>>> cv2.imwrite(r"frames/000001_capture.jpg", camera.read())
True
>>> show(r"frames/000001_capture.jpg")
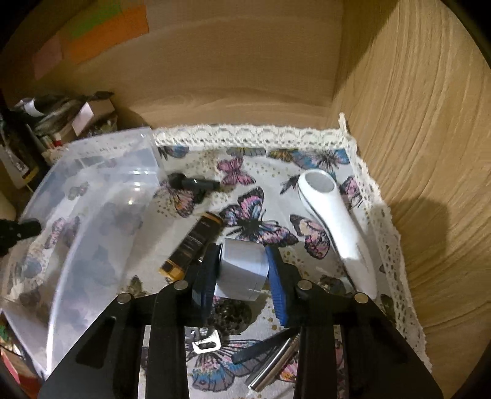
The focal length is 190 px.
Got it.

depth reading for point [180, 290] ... 0.074 m.
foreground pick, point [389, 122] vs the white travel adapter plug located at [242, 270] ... The white travel adapter plug located at [242, 270].
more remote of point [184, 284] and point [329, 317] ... Point [184, 284].
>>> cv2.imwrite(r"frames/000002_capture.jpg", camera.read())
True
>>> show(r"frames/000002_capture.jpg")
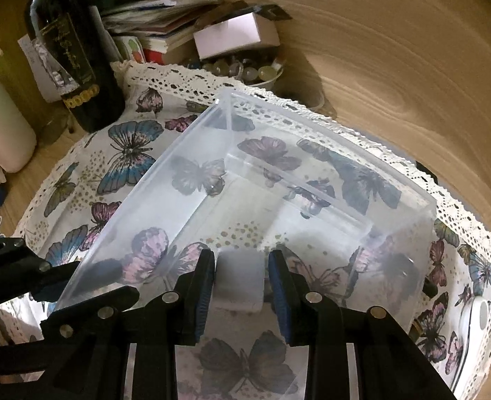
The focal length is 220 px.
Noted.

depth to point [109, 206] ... 0.167 m.
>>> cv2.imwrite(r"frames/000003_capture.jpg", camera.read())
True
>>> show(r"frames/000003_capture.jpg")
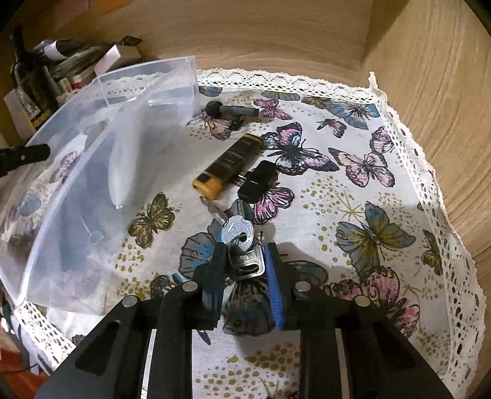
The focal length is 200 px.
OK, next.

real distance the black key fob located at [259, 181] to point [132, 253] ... 0.112 m.
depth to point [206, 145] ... 0.188 m.
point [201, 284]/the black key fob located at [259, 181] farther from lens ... The black key fob located at [259, 181].
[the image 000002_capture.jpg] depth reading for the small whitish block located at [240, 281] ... 0.107 m.
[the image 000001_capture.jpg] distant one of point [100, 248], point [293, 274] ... Point [100, 248].
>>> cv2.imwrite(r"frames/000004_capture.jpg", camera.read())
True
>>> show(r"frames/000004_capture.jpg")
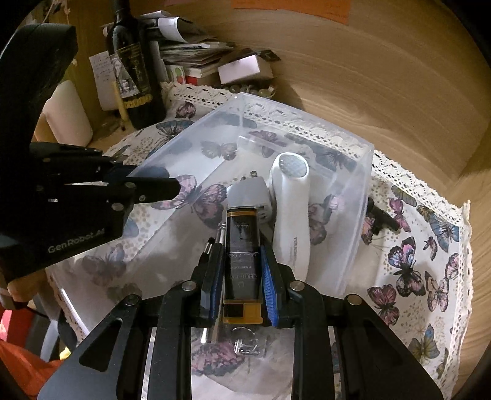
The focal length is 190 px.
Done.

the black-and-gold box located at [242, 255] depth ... 0.109 m.
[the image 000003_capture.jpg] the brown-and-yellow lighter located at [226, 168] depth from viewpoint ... 0.160 m.
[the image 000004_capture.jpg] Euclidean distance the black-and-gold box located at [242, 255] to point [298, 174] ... 0.102 m.
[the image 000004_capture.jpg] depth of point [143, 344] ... 0.049 m.
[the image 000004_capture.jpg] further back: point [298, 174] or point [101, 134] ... Point [101, 134].
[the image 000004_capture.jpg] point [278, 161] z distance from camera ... 0.181 m.
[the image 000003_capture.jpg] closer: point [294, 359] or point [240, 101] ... Point [294, 359].
